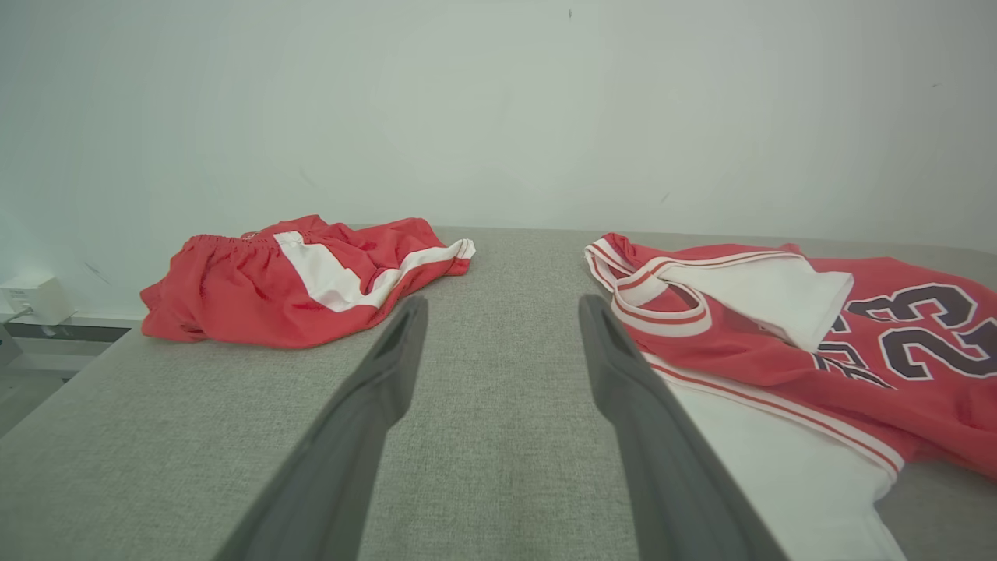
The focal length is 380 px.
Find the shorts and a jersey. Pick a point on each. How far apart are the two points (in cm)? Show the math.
Shorts: at (256, 289), depth ≈ 28.3 cm
Jersey: at (778, 366), depth ≈ 22.0 cm
Difference in the image plane ≈ 35.1 cm
Depth difference = 28.3 - 22.0 = 6.3 cm
Distance = √(difference in the image plane² + depth difference²) = √(35.1² + 6.3²) = 35.7 cm
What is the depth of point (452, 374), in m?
0.237
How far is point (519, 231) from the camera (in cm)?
44.1
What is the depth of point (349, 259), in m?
0.319
